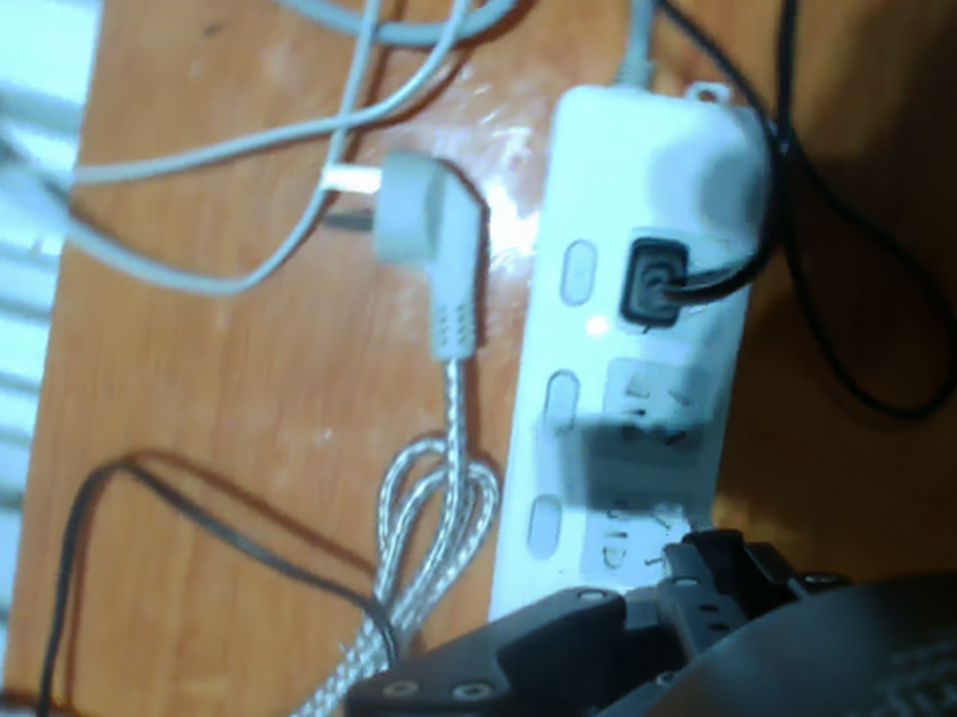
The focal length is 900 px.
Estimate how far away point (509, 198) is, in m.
0.313
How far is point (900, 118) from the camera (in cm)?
30.7
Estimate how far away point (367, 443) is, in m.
0.328
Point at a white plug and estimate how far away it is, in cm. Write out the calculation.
Position in the image: (427, 216)
Opposite edges: (396, 264), (483, 208)
Size in the image = sqrt((483 - 396)^2 + (264 - 208)^2) = 103 px
Physical size ≈ 3.3 cm
Depth = focal length * physical size / size in the image = 900 * 3.3 / 103 = 28.8 cm
